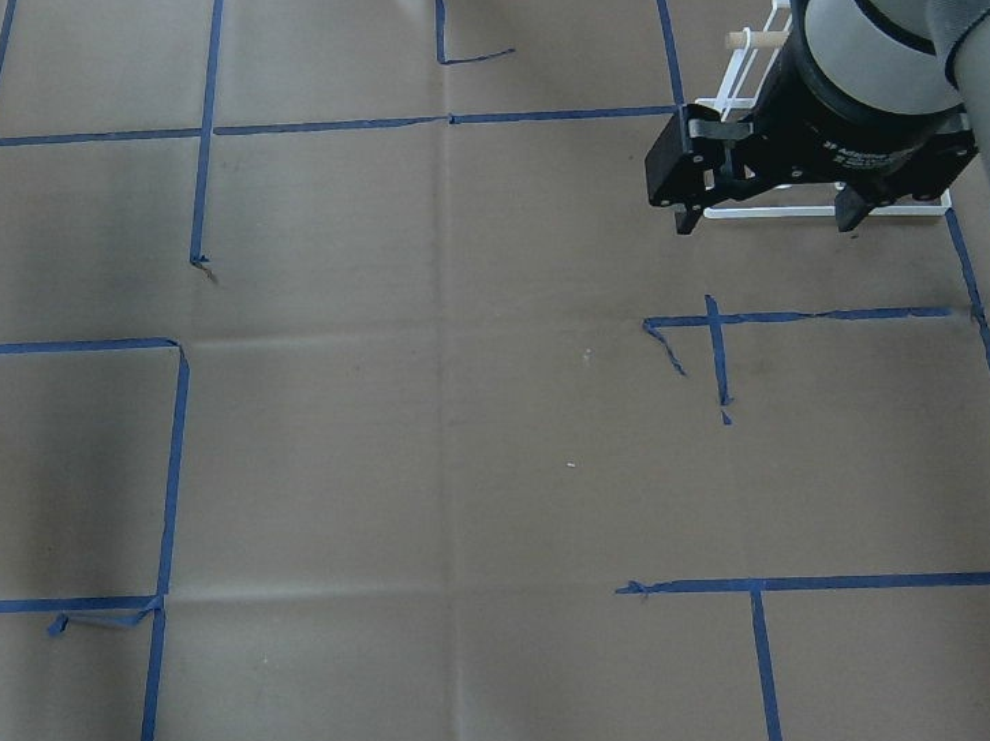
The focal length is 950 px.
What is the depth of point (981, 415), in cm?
82.8
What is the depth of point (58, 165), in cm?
98.7
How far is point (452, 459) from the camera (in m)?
0.832
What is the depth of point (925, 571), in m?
0.773
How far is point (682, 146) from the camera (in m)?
0.458
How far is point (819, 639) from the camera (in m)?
0.754
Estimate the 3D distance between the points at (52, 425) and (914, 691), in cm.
75.5
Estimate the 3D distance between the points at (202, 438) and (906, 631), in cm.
60.5
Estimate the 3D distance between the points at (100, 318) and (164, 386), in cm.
10.2
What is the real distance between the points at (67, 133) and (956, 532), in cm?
92.1
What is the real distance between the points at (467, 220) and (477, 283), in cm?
7.2
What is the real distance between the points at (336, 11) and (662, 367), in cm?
53.1
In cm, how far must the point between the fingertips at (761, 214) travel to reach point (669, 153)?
10.6
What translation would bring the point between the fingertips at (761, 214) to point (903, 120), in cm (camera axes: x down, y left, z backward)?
-1.6, -0.1, 16.0
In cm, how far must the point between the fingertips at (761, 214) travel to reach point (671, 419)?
32.2
